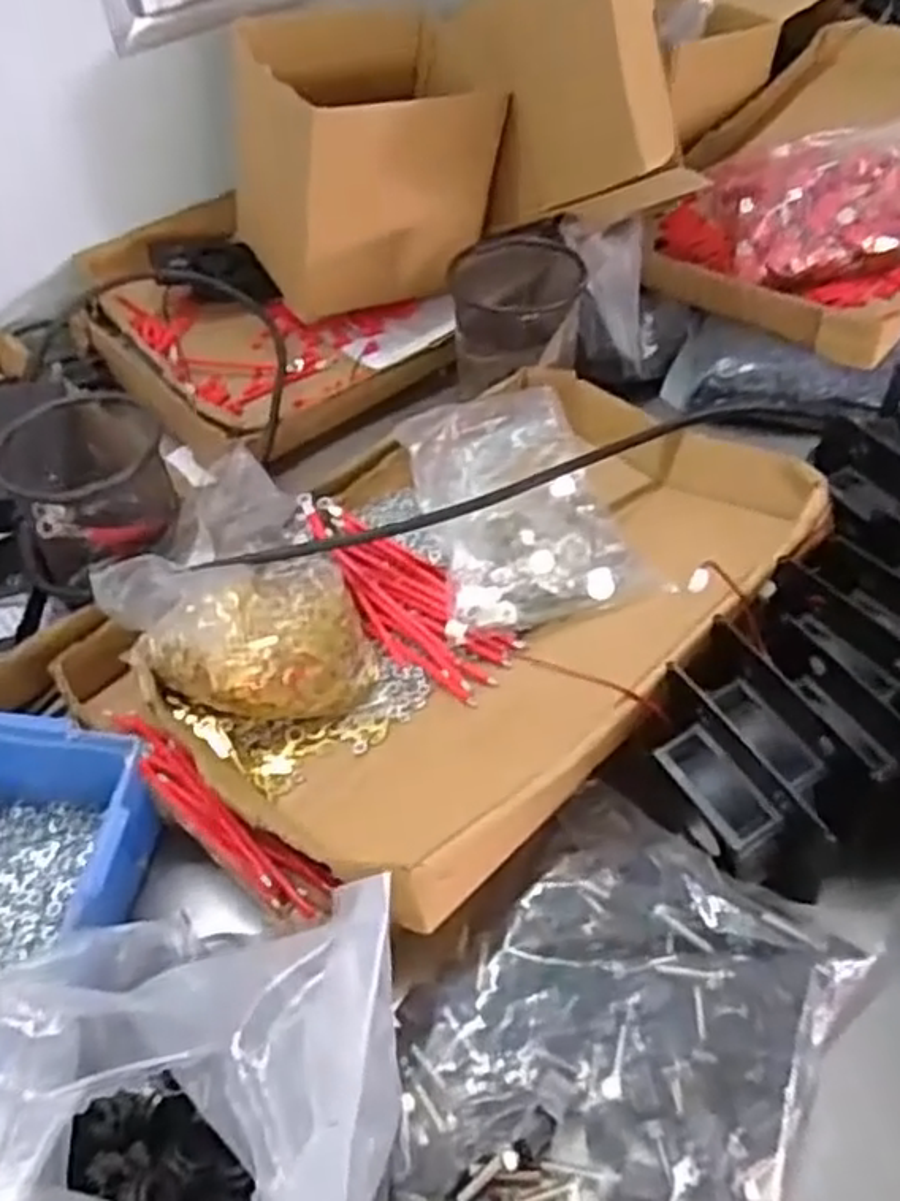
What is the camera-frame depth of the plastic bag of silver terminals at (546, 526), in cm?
54.1
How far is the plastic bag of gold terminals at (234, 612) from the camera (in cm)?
49.5
